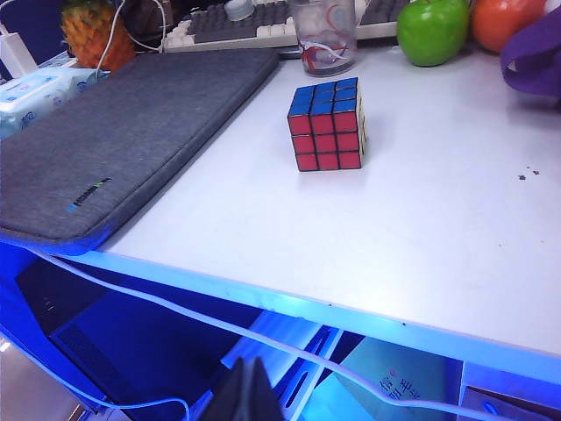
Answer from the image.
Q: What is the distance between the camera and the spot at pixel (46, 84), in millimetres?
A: 592
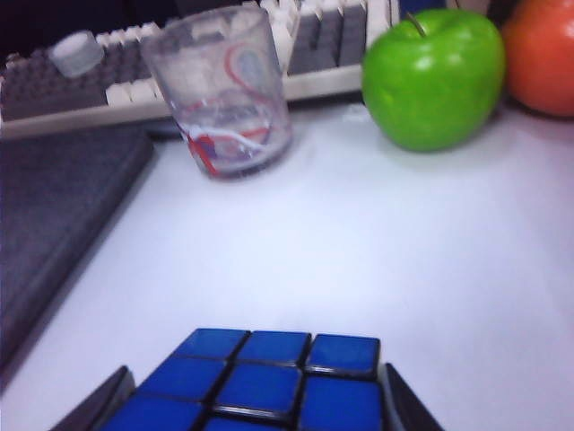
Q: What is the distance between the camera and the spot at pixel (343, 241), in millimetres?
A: 217
